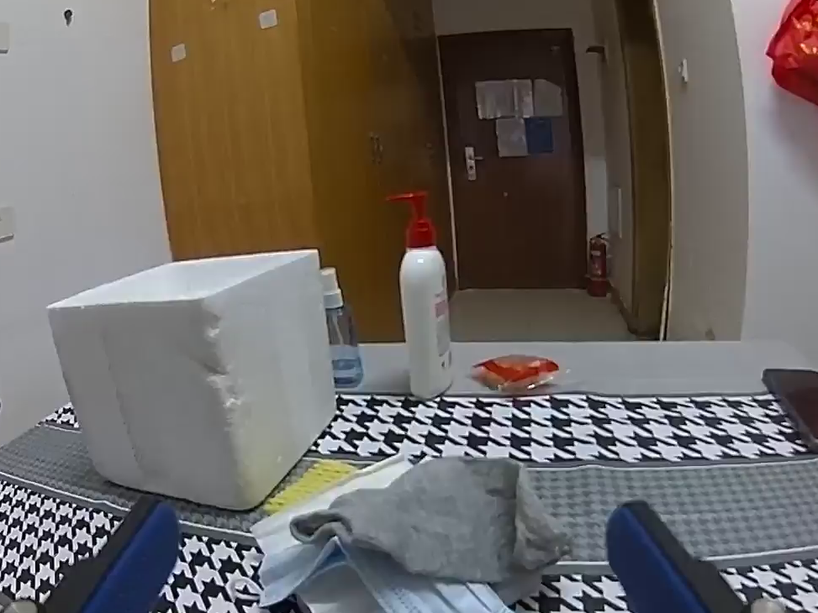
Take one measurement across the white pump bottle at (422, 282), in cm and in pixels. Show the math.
Actual size ≈ 20.0 cm
Opposite edges: (415, 192), (433, 397)
Size in pixels = √((433 - 415)² + (397 - 192)²) = 206 px
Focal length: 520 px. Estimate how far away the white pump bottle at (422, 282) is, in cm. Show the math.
Distance from the camera = focal length · actual size / size in pixels = 520 · 20.0 / 206 = 50.5 cm
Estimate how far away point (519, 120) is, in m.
3.52
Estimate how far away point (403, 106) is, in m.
2.53
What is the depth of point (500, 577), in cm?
24.1
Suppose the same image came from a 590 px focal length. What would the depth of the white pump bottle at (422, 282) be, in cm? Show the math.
Distance from the camera = focal length · actual size / size in pixels = 590 · 20.0 / 206 = 57.3 cm
